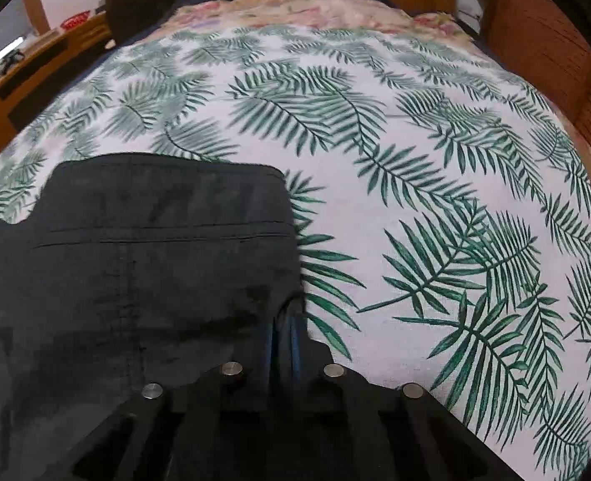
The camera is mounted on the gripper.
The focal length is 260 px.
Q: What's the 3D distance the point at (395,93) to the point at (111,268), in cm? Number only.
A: 32.4
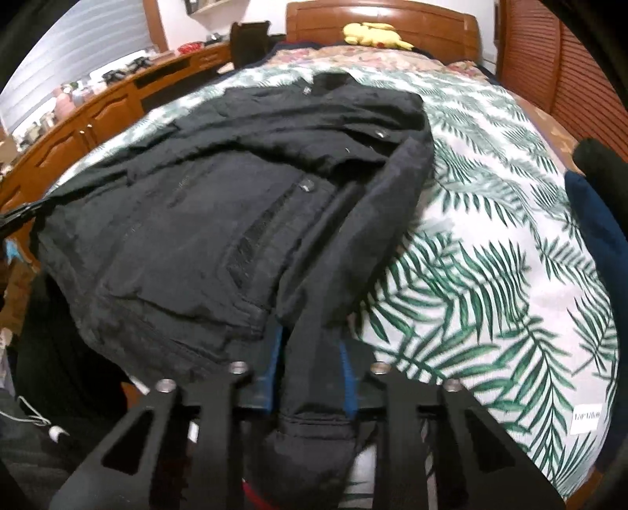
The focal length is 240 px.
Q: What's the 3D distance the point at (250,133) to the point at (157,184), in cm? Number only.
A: 13.0
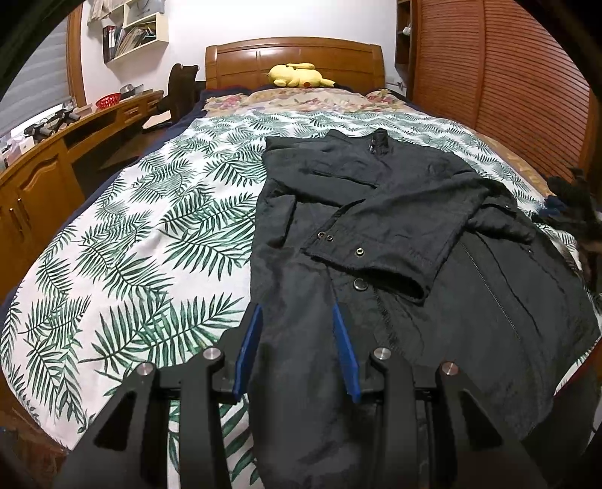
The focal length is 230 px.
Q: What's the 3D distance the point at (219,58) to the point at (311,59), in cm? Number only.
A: 72.0
